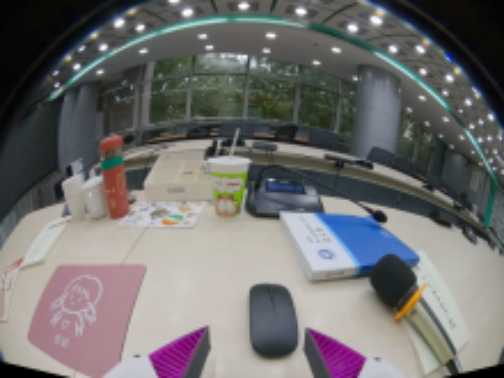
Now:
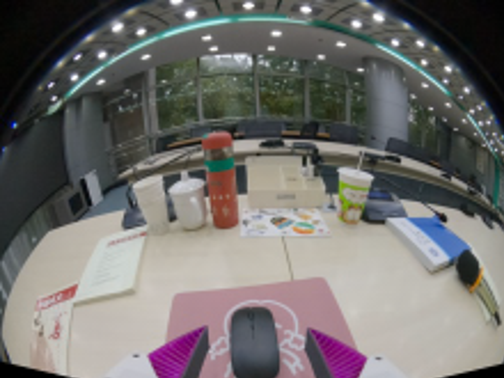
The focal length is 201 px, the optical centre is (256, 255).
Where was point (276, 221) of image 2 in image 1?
[154, 213]
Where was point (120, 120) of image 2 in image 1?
[115, 110]
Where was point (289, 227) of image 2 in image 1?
[160, 219]
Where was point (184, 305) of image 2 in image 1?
[58, 273]
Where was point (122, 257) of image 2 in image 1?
[49, 238]
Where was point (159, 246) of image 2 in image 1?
[71, 231]
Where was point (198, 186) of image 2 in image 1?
[98, 182]
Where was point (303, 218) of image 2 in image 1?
[181, 211]
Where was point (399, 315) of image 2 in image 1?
[201, 324]
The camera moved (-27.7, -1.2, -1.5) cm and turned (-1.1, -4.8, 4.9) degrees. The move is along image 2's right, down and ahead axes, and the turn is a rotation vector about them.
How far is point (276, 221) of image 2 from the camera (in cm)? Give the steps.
Same point in image 1: (154, 213)
Lens distortion: too large to triangulate
Depth ≈ 49.6 cm
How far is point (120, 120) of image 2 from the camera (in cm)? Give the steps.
Same point in image 1: (115, 110)
Lens distortion: too large to triangulate
Depth ≈ 315.2 cm
